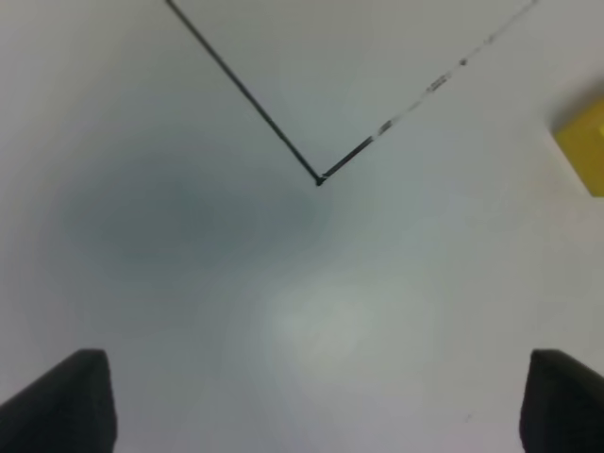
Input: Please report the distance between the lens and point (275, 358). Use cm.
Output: around 30.6 cm
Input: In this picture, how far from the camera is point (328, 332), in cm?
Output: around 30.8 cm
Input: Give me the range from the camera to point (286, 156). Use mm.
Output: around 300 mm
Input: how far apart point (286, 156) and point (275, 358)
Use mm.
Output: around 107 mm
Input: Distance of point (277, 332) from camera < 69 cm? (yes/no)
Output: yes
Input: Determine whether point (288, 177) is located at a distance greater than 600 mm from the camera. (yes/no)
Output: no
